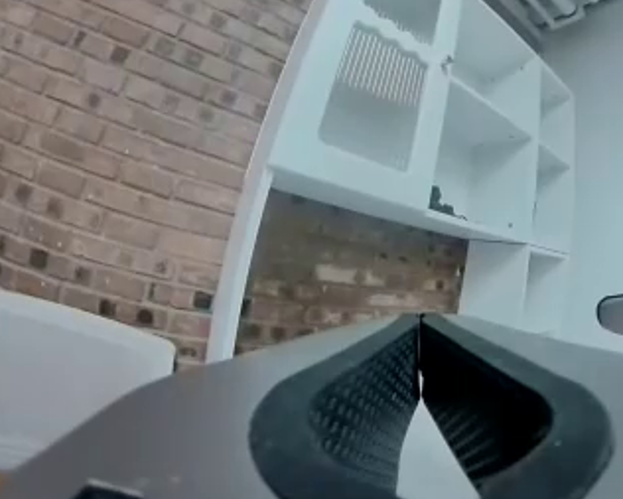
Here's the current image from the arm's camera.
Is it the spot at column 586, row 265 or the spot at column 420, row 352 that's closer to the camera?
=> the spot at column 420, row 352
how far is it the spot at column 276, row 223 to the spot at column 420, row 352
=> around 68.4 cm
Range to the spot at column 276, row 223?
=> around 77.1 cm
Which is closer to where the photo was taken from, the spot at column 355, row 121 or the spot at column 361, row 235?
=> the spot at column 355, row 121
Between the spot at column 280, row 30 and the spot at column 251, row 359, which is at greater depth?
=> the spot at column 280, row 30
